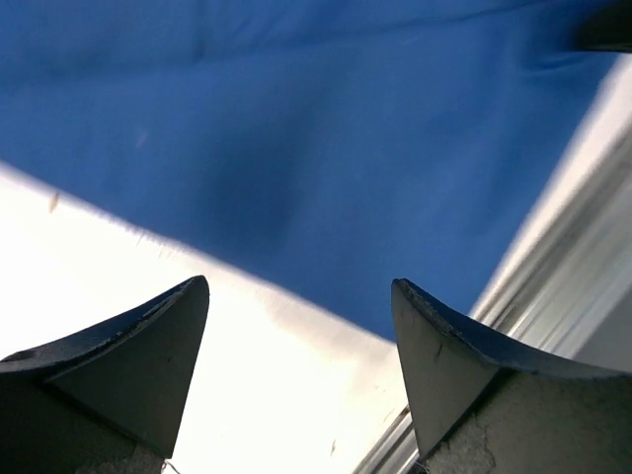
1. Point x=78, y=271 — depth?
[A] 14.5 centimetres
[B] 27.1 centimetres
[B]
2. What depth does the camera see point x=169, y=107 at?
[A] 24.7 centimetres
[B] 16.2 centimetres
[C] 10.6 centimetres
[A]
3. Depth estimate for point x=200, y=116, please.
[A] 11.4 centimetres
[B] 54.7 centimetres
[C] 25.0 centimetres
[C]
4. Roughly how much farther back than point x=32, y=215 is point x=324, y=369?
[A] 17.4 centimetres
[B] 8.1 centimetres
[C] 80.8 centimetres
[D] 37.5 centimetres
[B]
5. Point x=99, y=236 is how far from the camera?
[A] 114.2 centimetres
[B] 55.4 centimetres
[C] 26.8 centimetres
[C]
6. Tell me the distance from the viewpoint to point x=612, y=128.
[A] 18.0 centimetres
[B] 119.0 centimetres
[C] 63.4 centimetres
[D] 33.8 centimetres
[D]
